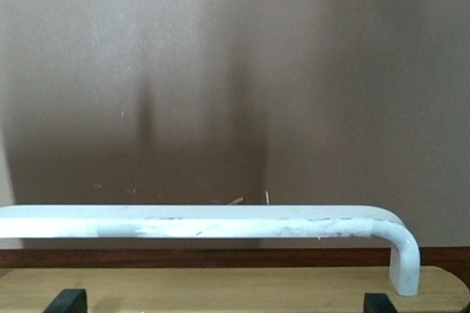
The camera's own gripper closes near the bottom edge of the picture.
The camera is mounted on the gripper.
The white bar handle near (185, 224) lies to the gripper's left.
